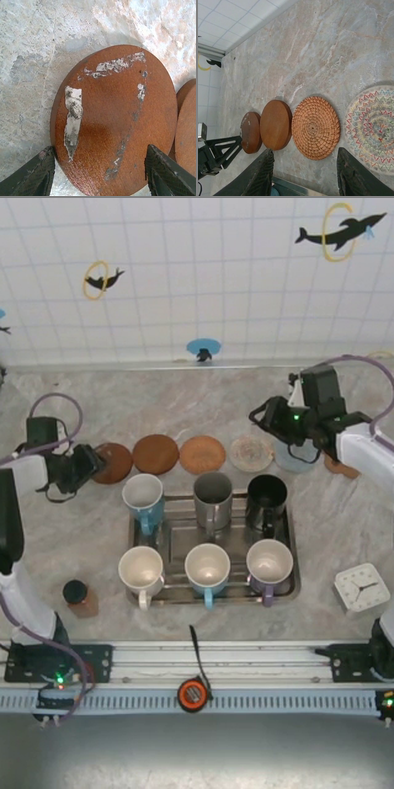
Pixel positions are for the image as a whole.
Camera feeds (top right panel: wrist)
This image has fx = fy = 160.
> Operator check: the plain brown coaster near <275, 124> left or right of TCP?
left
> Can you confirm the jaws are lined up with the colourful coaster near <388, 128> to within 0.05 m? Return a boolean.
false
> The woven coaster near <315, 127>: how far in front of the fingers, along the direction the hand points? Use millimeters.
153
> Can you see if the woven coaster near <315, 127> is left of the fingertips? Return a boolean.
false
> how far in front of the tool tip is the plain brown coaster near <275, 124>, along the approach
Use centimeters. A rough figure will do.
21
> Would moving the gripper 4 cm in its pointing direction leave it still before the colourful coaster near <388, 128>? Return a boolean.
true
